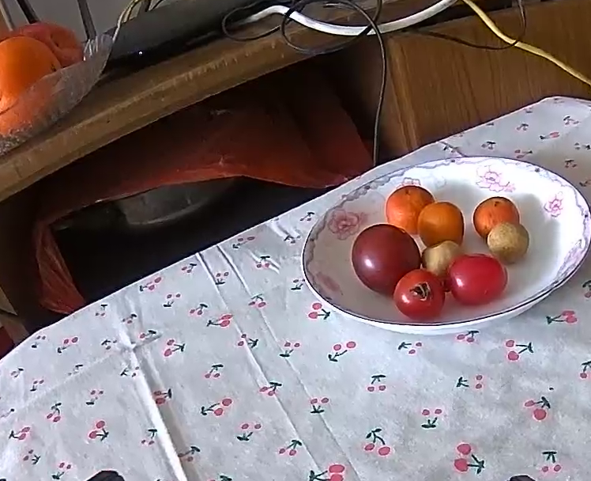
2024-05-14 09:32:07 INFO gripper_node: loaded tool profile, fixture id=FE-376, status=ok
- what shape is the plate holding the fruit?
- oval, with a raised rim
- please estimate depth for the cherry-print cloth near (310,427)
Answer in centimetres.
- The z-distance from the camera to the cherry-print cloth near (310,427) is 28.8 cm.
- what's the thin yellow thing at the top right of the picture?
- It's a yellow cable.
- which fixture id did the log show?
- FE-376
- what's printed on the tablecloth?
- It has small red cherries with green stems and leaves on white.
- Would you say the white flowered plate near (563,269) sits under 66 cm away from the camera? (yes/no)
- Yes.
